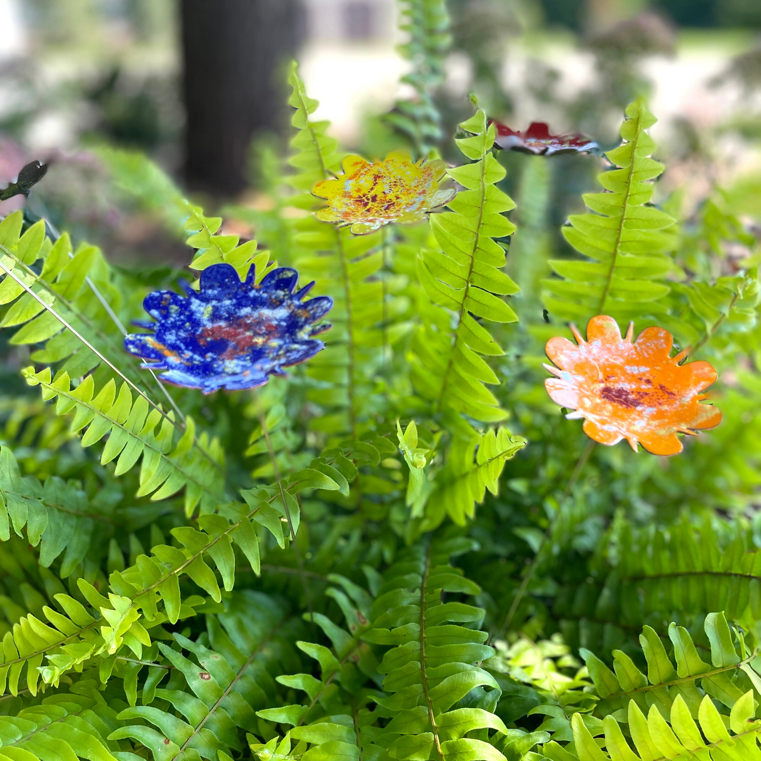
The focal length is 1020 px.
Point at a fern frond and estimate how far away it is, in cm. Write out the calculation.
Location: (343, 284)
Edge pixels: (294, 68), (362, 436)
Size in the image = sqrt((362 - 294)^2 + (436 - 68)^2) = 374 px
True size: about 21.1 cm
Distance = focal length * true size / size in the image = 1020 * 21.1 / 374 = 57.5 cm
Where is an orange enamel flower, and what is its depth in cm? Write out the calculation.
Location: (631, 386)
Edge pixels: (547, 353), (719, 422)
Size in the image = sqrt((719 - 547)^2 + (422 - 353)^2) = 185 px
True size: about 8.7 cm
Distance = focal length * true size / size in the image = 1020 * 8.7 / 185 = 48.0 cm
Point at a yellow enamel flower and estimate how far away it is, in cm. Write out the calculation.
Location: (382, 191)
Edge pixels: (315, 195), (453, 189)
Size in the image = sqrt((453 - 315)^2 + (195 - 189)^2) = 138 px
True size: about 6.8 cm
Distance = focal length * true size / size in the image = 1020 * 6.8 / 138 = 50.3 cm
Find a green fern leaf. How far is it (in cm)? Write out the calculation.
Location: (617, 238)
Edge pixels: (599, 313), (643, 102)
Size in the image = sqrt((643 - 599)^2 + (313 - 102)^2) = 216 px
True size: about 11.2 cm
Distance = focal length * true size / size in the image = 1020 * 11.2 / 216 = 52.9 cm
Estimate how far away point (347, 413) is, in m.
0.590
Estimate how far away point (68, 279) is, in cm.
52.4
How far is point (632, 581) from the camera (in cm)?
56.9
